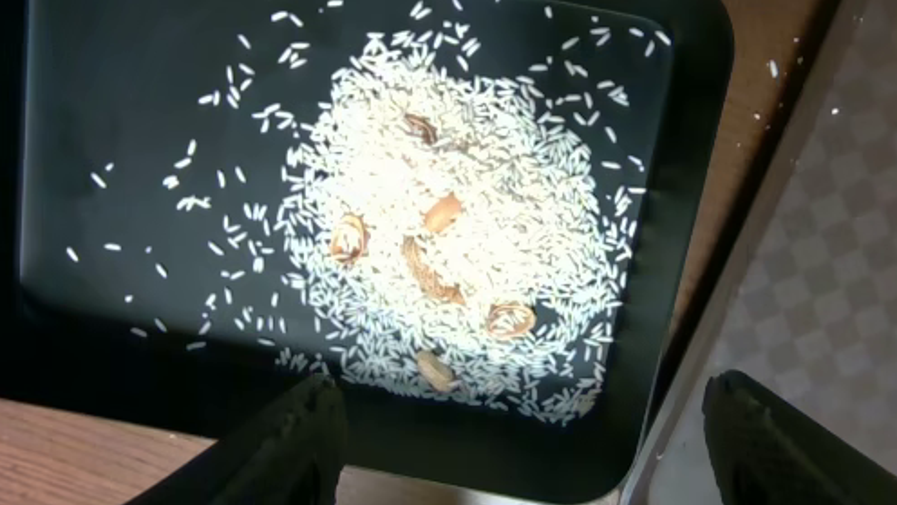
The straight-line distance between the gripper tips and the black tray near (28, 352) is twenty-five centimetres.
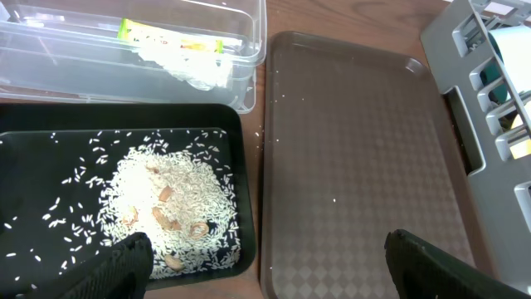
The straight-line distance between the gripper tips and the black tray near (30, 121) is thirty-two centimetres.
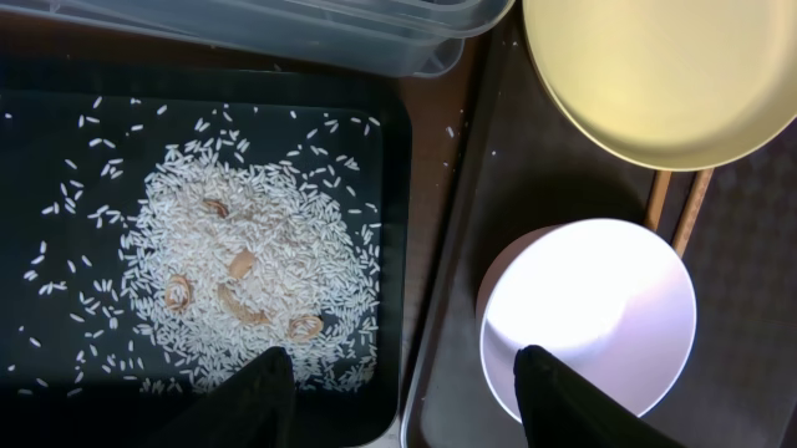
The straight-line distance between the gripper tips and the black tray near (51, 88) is twenty-three centimetres.
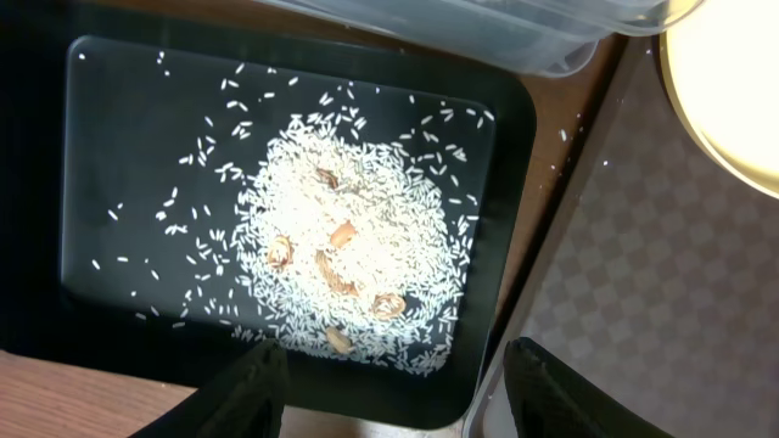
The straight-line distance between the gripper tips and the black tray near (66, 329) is twenty-five centimetres.
